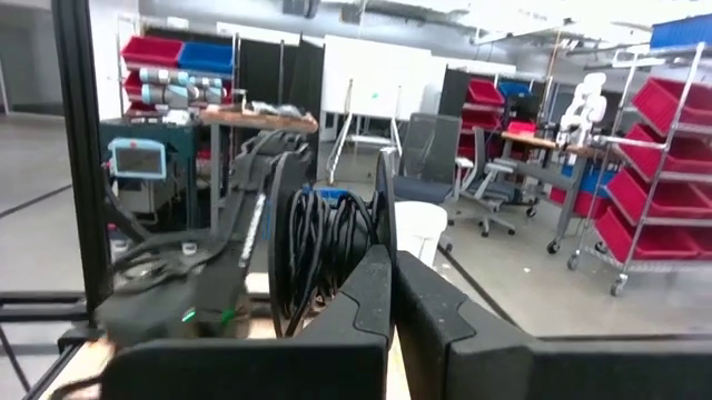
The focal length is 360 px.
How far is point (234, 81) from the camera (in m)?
3.586
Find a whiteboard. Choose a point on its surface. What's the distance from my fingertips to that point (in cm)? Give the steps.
Where the fingertips would meet: pixel (392, 262), depth ~ 10.9 cm
Whiteboard: pixel (386, 68), depth ~ 475.4 cm
Ahead = object depth - fingertip depth = 475.4 - 10.9 = 464.5 cm
Right of the fingertips ~ 37.2 cm
Down from the fingertips ~ -178.5 cm
Total distance = sqrt(ahead**2 + right**2 + down**2) = sqrt(464.5**2 + 37.2**2 + (-178.5)**2) = 499.0 cm
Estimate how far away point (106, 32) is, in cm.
381.5
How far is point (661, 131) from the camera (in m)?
2.386
